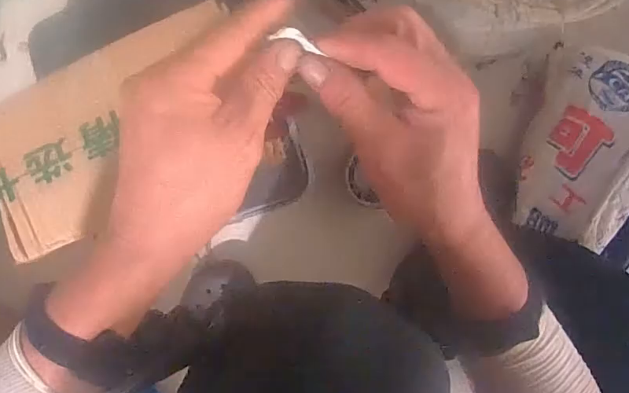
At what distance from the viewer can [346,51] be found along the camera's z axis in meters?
0.233

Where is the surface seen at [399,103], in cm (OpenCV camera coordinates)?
(4.3, -4.5, 23.6)

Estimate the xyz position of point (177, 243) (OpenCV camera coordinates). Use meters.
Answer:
(-0.063, 0.022, 0.219)

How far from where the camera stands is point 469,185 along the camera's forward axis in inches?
9.61

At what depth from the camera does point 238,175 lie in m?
0.225

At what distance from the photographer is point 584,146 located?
566mm

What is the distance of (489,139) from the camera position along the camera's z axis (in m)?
0.745

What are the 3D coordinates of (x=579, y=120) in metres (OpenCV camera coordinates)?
(0.365, -0.099, 0.581)

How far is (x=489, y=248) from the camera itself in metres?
0.262

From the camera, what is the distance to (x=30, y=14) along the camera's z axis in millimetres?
615

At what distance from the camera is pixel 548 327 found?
0.293m

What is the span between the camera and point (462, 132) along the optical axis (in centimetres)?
23.0
